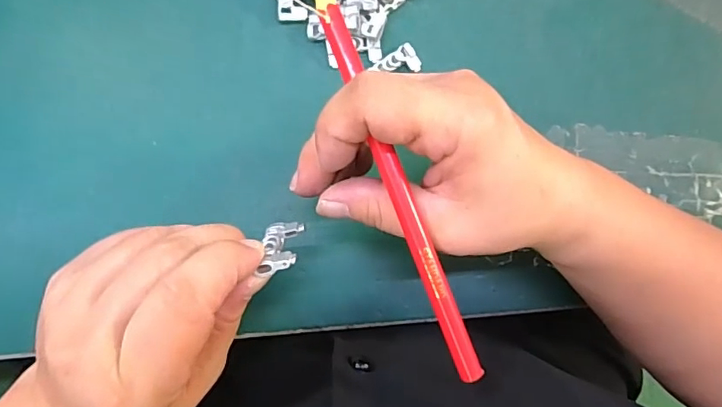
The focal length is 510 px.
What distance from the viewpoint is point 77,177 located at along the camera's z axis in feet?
0.916

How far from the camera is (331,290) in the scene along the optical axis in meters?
0.279

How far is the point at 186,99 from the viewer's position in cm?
28.8

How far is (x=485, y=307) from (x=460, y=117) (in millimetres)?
143

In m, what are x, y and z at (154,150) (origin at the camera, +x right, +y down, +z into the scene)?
(-0.109, -0.028, 0.283)

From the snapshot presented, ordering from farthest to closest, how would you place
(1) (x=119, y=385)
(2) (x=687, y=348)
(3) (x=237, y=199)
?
(3) (x=237, y=199) > (2) (x=687, y=348) > (1) (x=119, y=385)

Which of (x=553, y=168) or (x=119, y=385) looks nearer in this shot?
(x=119, y=385)

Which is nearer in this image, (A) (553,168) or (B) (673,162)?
(A) (553,168)

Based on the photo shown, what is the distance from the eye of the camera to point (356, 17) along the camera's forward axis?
0.914ft

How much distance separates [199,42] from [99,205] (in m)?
0.103

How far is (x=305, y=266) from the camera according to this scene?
278mm

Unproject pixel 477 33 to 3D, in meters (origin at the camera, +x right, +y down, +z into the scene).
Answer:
(0.069, -0.100, 0.297)

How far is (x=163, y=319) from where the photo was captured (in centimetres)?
16.7

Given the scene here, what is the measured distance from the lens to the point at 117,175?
27.9cm

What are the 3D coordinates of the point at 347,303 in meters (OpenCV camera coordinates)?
(-0.007, 0.055, 0.278)

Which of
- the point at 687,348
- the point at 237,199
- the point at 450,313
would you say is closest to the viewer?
the point at 450,313

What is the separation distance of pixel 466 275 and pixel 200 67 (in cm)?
18.8

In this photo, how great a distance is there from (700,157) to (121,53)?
33.8 cm

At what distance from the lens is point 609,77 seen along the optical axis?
0.296m

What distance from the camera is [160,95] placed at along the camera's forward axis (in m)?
0.288

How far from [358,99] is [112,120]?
6.77 inches

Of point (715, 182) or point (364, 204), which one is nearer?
point (364, 204)
